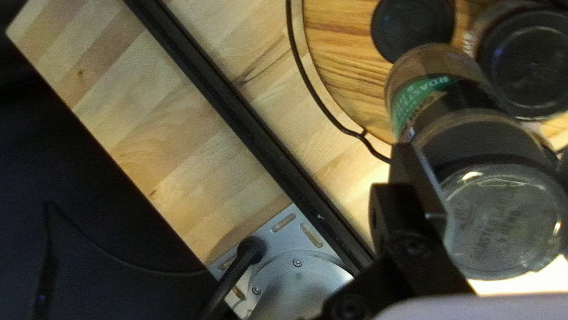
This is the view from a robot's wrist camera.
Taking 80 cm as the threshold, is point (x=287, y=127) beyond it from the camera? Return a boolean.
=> False
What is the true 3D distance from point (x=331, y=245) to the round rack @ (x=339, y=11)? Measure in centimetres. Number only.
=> 20
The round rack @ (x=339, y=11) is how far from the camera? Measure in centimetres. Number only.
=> 39
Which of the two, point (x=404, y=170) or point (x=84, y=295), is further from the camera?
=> point (x=84, y=295)
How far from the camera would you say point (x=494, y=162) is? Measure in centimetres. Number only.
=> 14
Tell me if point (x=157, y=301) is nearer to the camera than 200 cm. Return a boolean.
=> True
